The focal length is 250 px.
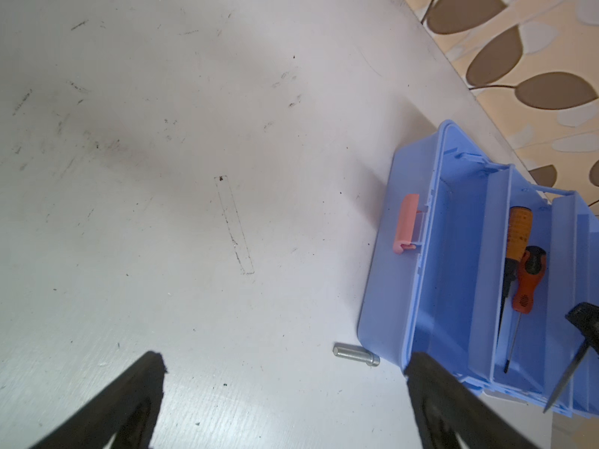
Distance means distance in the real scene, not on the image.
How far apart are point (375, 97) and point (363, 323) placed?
10.71 inches

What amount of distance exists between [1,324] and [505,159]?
741 millimetres

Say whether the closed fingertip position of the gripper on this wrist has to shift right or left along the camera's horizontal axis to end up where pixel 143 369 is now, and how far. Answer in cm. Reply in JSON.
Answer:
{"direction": "left", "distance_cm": 4.6}

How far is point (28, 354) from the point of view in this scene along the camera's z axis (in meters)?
0.153

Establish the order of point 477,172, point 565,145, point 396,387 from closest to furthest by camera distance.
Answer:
point 396,387 < point 477,172 < point 565,145

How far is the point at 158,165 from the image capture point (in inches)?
7.90

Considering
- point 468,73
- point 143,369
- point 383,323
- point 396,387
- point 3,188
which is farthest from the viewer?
point 468,73

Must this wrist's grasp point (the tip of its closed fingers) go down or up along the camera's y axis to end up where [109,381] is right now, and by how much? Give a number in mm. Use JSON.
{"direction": "down", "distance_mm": 55}

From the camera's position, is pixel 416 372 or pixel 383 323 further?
pixel 383 323

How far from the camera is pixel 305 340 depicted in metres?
0.261

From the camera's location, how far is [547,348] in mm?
292

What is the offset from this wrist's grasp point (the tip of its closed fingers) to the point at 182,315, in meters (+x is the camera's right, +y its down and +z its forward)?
(-0.092, 0.019, 0.108)

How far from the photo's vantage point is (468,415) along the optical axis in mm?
67

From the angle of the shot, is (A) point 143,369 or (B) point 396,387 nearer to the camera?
(A) point 143,369

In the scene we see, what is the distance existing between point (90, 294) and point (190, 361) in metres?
0.090

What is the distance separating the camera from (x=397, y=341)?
243 millimetres

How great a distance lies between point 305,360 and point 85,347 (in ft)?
0.616

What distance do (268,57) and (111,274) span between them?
0.241m

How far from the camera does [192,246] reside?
21.0 cm

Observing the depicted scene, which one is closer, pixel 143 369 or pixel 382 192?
pixel 143 369

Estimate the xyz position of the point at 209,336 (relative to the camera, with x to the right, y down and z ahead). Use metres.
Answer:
(-0.078, 0.090, 0.212)

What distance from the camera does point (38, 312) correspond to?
157 mm

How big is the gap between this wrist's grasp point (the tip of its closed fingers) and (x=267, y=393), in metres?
0.175

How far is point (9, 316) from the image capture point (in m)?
0.150

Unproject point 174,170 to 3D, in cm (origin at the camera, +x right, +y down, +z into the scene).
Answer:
(-10.6, -4.3, 20.7)

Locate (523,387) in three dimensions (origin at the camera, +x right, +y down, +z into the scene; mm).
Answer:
(252, 172, 296)

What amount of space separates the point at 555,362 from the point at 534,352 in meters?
0.029
